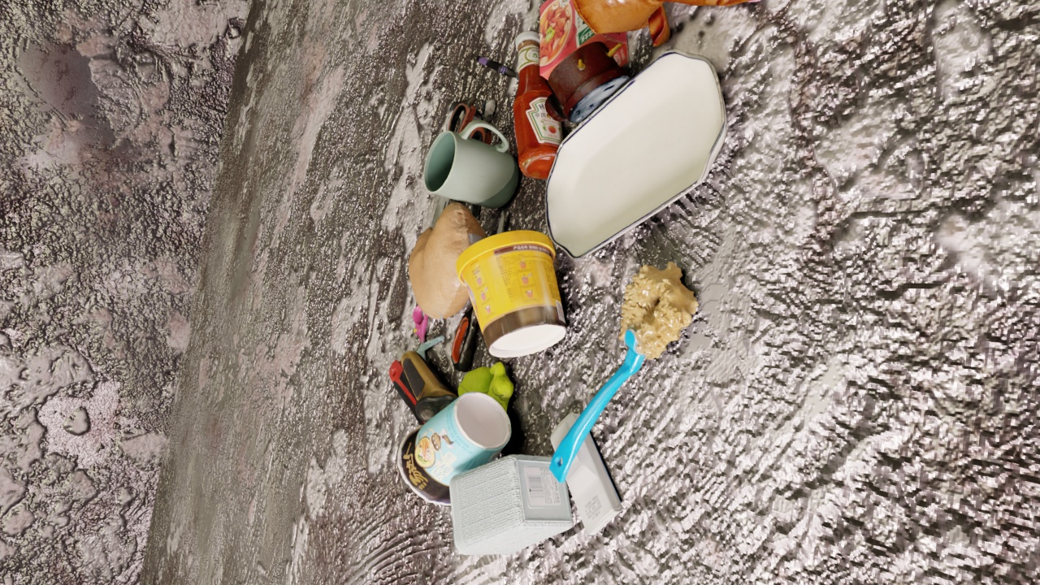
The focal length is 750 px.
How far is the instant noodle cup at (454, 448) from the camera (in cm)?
90.5
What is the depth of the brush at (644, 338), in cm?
74.5
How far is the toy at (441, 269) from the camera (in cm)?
104.1
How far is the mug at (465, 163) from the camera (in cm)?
99.1
